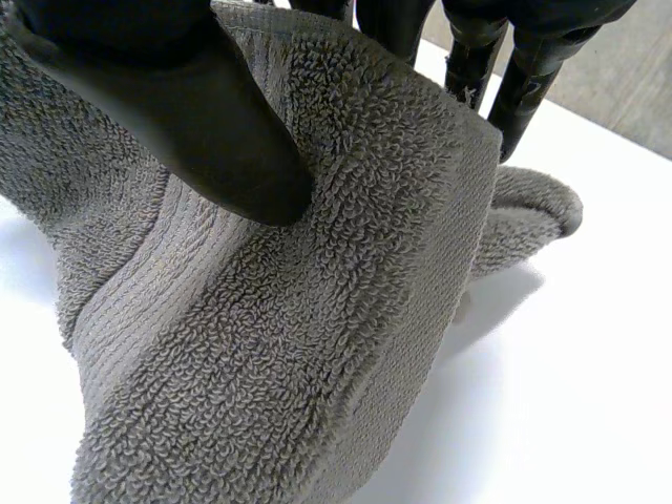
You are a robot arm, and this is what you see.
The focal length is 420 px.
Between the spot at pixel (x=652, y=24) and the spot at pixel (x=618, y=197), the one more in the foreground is the spot at pixel (x=618, y=197).
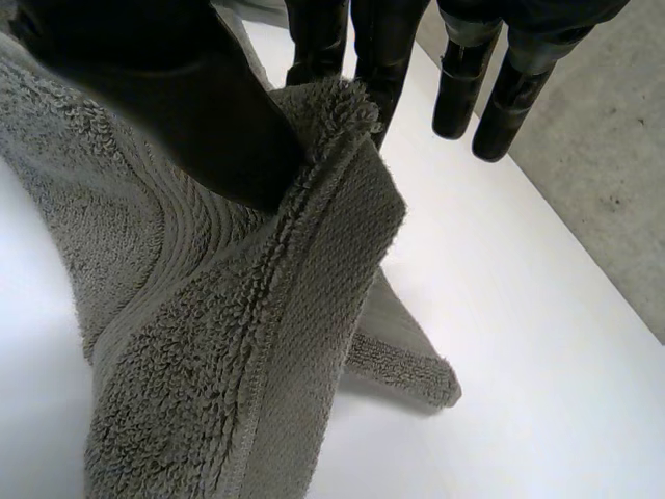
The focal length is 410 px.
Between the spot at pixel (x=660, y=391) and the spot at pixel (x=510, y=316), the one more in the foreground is the spot at pixel (x=510, y=316).
